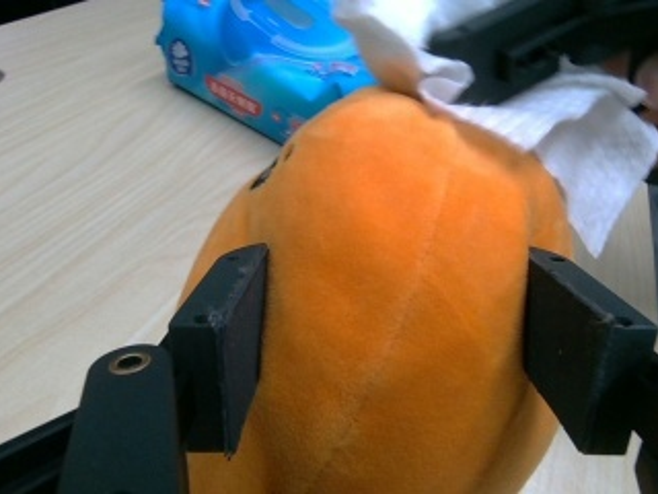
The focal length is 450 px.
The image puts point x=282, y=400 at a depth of 3.0 inches.
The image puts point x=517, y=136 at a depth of 4.3 inches.
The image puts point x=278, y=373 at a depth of 3.1 inches.
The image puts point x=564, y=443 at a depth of 6.9 inches.
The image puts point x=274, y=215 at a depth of 3.5 inches.
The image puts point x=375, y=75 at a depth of 4.6 inches.
